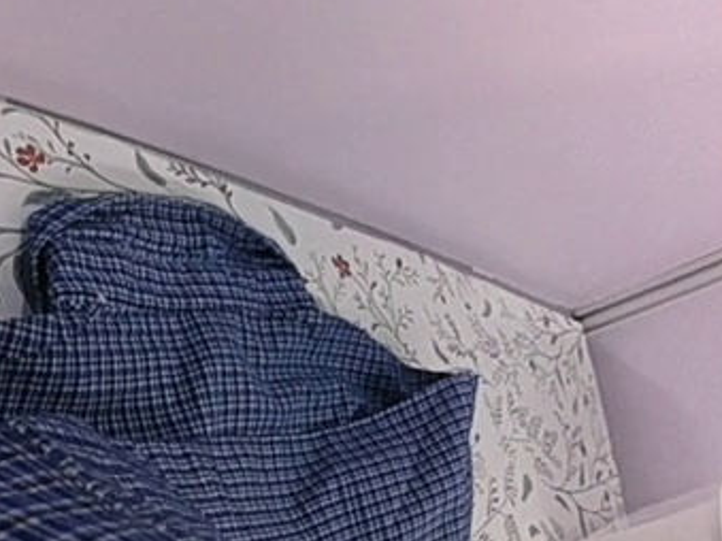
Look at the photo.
From where the picture was taken, the point at x=542, y=401 is about 27.7 in away.
The camera sees the point at x=47, y=188 at a depth of 13.0 in.
The distance of the point at x=173, y=113 from the point at x=661, y=339 is about 28.5 in.
The nearer to the camera, of the point at x=282, y=529 and the point at x=603, y=305, is the point at x=282, y=529.
